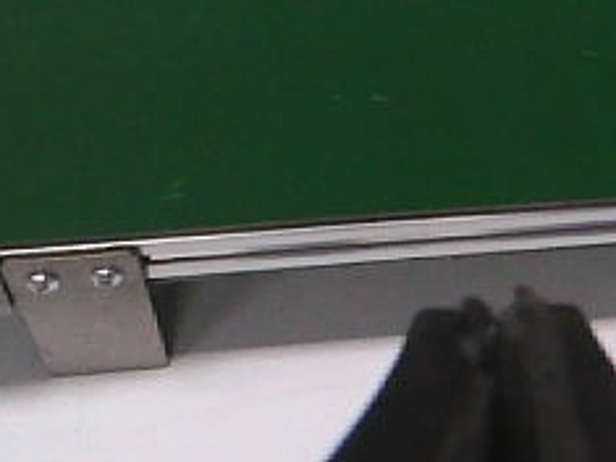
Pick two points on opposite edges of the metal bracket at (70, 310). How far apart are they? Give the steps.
Physical size ≈ 3.3 cm
Edge pixels: (21, 315), (151, 303)
Size in the image = √((151 - 21)² + (315 - 303)²) = 131 px
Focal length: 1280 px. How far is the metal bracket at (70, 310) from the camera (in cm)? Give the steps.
Depth = focal length × physical size / size in the image = 1280 × 3.3 / 131 = 32.2 cm
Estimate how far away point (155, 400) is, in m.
0.371
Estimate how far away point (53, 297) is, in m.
0.332
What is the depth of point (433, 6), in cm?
37.3
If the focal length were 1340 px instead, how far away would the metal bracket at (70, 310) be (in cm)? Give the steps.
Depth = focal length × physical size / size in the image = 1340 × 3.3 / 131 = 33.8 cm
